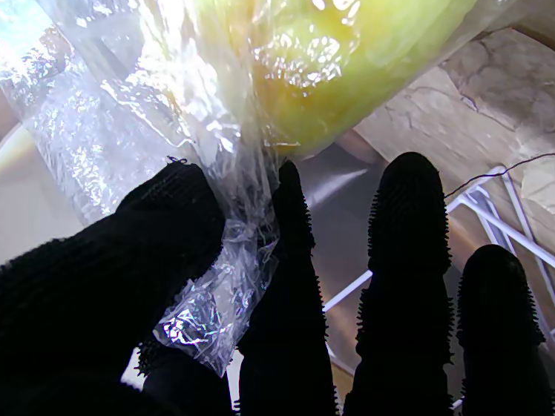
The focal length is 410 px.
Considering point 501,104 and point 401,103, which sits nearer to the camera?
point 501,104

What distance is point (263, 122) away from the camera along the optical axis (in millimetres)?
108

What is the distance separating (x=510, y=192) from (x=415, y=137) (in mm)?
122

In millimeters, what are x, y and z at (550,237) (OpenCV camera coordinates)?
(176, 19, 248)

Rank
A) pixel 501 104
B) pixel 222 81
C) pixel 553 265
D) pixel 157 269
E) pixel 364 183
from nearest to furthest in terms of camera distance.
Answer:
1. pixel 157 269
2. pixel 222 81
3. pixel 501 104
4. pixel 553 265
5. pixel 364 183

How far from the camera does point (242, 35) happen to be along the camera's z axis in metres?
0.10

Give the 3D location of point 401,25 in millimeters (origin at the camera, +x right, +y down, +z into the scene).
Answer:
(29, -42, 94)

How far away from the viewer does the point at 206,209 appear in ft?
0.32

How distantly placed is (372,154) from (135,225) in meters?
0.55

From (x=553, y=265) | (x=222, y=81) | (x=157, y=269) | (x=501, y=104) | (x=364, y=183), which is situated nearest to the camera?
(x=157, y=269)

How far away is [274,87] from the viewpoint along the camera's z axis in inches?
4.23

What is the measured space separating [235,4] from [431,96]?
7.82 inches

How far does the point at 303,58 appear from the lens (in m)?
0.10

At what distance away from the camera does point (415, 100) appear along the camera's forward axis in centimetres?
29.3

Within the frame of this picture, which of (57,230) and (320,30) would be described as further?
(57,230)

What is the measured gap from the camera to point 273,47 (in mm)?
102

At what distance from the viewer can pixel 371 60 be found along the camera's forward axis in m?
0.10

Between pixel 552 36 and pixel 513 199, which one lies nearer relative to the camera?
pixel 552 36

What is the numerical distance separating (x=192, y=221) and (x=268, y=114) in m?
0.04

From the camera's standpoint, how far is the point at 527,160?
20.4 cm

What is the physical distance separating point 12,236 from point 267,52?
34.98 inches

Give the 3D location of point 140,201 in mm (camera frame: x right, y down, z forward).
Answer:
(-29, -1, 90)

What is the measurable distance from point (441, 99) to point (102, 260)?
23.5 centimetres
